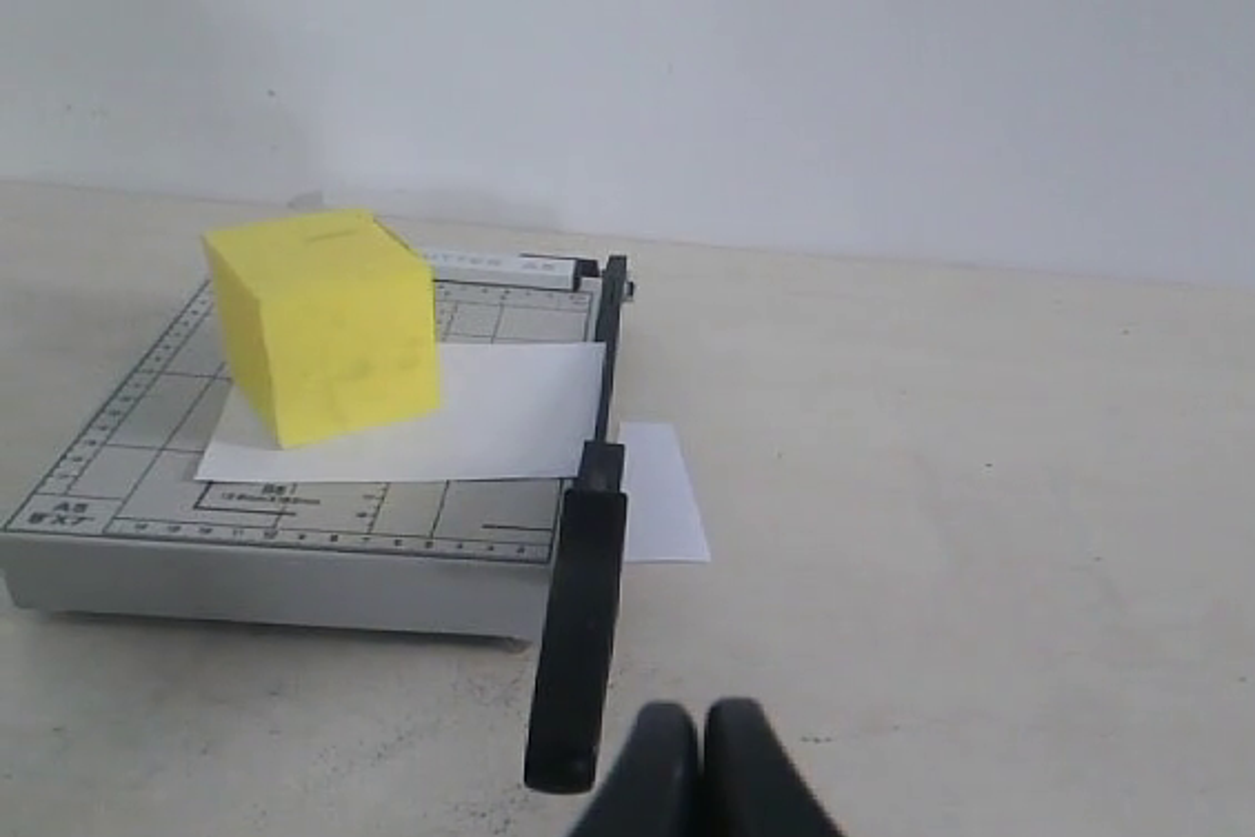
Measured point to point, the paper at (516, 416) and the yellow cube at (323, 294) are 8.8cm apart.
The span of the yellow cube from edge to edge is 8.0cm.
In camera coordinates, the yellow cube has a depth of 37.4cm.
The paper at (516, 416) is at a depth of 43.1cm.
